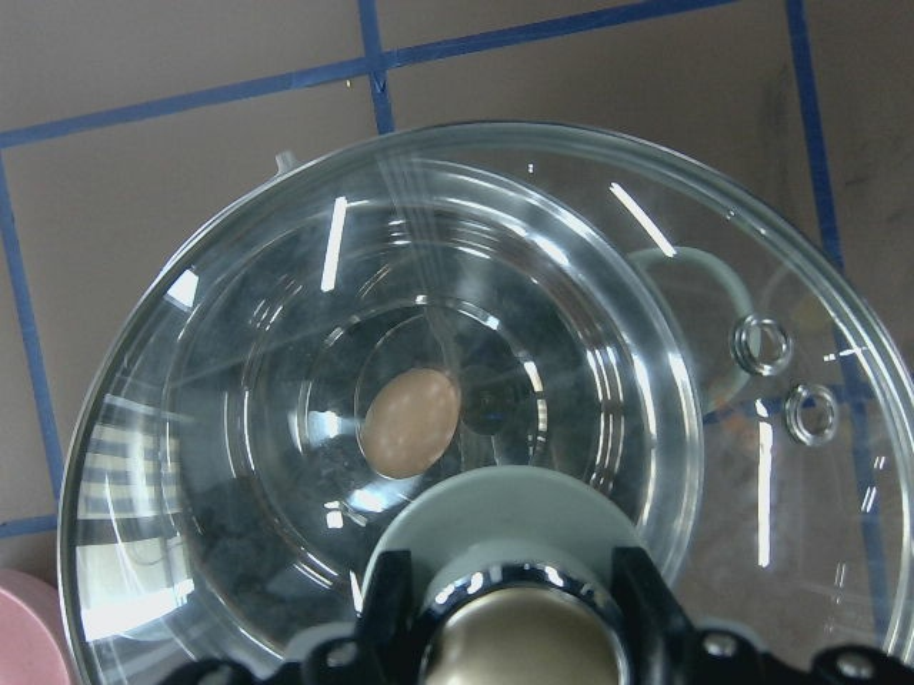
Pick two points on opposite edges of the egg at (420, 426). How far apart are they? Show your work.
Real size ≈ 4.3 cm
Edges: (371, 404), (451, 440)
Apparent size = √((451 − 371)² + (440 − 404)²) = 88 px
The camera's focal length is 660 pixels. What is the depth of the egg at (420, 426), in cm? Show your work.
Distance = focal length × real size ÷ apparent size = 660 × 4.3 ÷ 88 = 32.2 cm
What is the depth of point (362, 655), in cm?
10.9
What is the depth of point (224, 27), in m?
0.391
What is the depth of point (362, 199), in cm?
21.5
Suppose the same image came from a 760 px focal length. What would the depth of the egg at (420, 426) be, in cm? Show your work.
Distance = focal length × real size ÷ apparent size = 760 × 4.3 ÷ 88 = 37.1 cm
